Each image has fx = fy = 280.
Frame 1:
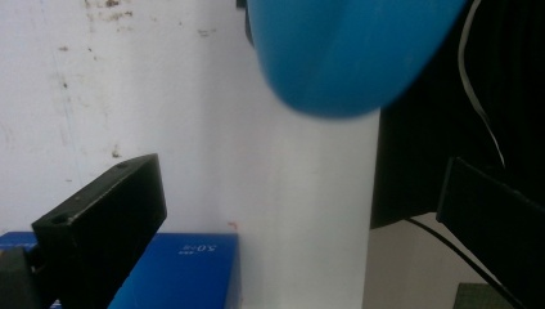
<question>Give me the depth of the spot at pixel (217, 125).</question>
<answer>26.3 centimetres</answer>
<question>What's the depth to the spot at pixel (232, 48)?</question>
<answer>24.5 centimetres</answer>
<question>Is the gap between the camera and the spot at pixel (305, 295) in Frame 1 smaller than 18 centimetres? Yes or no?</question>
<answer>No</answer>
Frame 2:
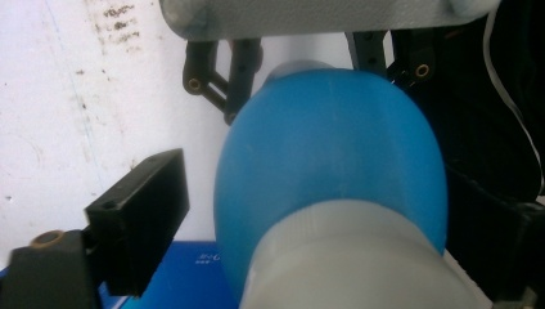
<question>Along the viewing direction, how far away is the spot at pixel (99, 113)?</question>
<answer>26.8 centimetres</answer>
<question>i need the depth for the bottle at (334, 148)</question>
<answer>6.8 centimetres</answer>
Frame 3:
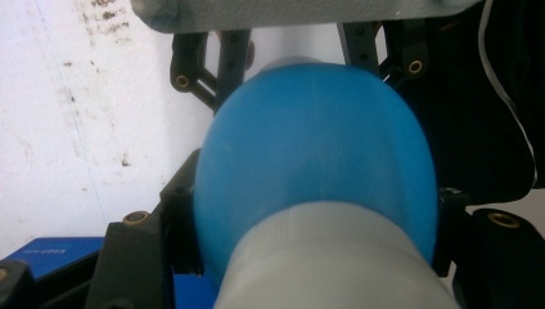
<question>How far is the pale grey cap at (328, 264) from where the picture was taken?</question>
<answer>4.5 centimetres</answer>
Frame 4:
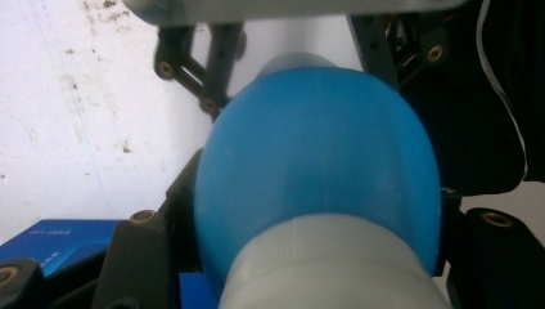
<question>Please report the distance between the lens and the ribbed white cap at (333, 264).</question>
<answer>4.7 centimetres</answer>
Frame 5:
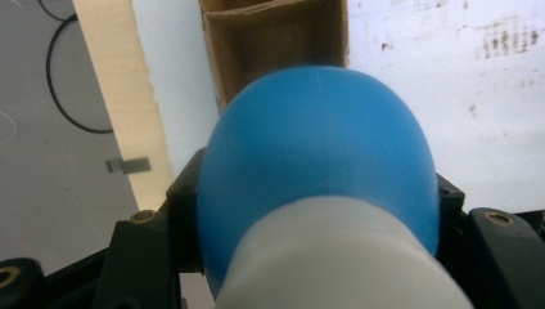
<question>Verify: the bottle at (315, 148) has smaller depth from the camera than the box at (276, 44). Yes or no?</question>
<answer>Yes</answer>
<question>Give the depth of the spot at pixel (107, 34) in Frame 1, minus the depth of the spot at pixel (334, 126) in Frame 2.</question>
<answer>17.1 centimetres</answer>
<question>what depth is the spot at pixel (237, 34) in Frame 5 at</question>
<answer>32.7 centimetres</answer>
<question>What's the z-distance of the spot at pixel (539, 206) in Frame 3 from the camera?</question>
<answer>47.8 centimetres</answer>
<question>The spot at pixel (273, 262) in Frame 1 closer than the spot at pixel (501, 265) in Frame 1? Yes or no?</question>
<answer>No</answer>
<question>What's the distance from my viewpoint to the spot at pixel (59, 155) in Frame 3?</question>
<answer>27.8 centimetres</answer>
